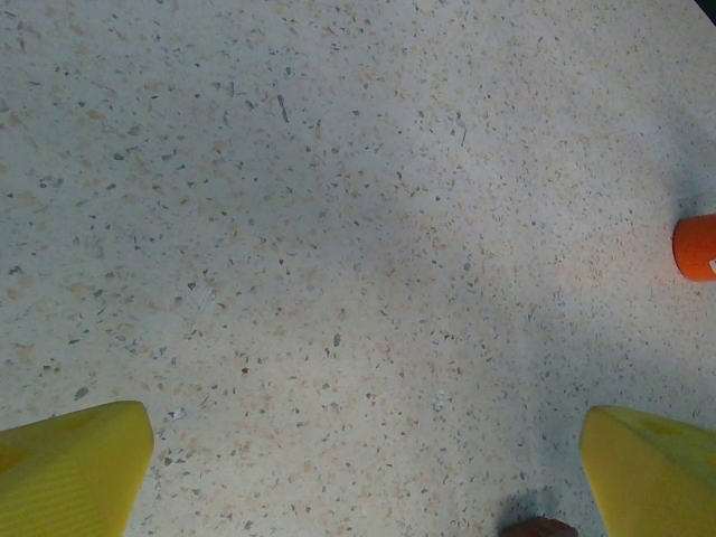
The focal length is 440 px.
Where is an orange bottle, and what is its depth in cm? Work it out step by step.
Position in the image: (695, 234)
Endpoints: (694, 217), (694, 280)
Apparent span = 280 - 217 = 63 px
Actual span ≈ 4.9 cm
Distance from the camera = focal length * actual span / apparent span = 440 * 4.9 / 63 = 34.2 cm
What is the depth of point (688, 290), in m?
0.348
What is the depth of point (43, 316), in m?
0.139
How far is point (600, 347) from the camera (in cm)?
28.3
